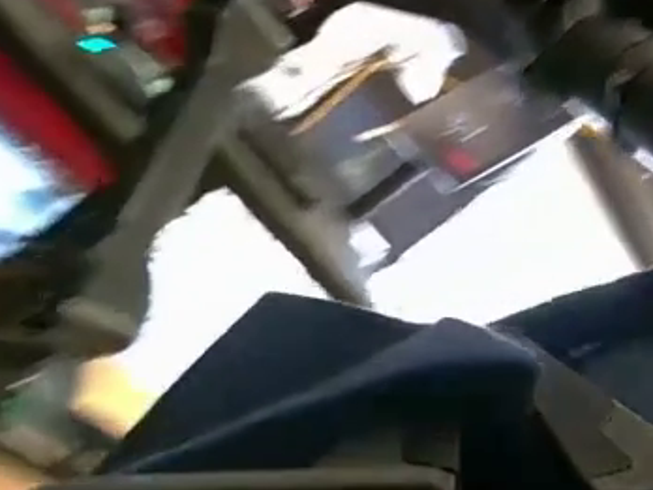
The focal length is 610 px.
Prompt: Which is closest to the camera between the spot at (425, 214) and the spot at (259, 139)?
Response: spot at (259, 139)

Prompt: How far back from the lens is the spot at (466, 214) (meters)?
Response: 3.72

Prompt: What's farther from the viewpoint: the spot at (391, 76) or the spot at (27, 57)?
Response: spot at (391, 76)

Prompt: How far is the spot at (425, 214) away from the spot at (533, 122) (meters)?
Response: 2.79

Prompt: Between the spot at (376, 98) and the spot at (533, 122), what's closest to the camera?
Response: spot at (533, 122)

